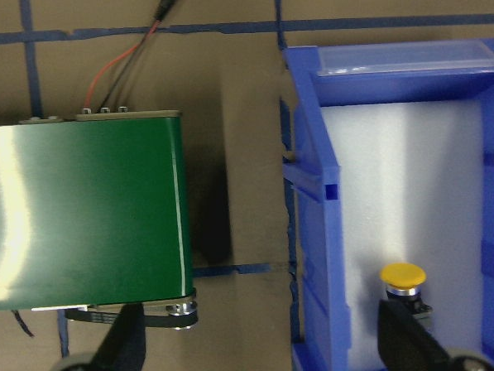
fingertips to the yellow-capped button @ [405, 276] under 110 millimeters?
No

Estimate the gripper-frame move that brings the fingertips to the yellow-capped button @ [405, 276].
146 millimeters right, 57 millimeters down, 184 millimeters forward

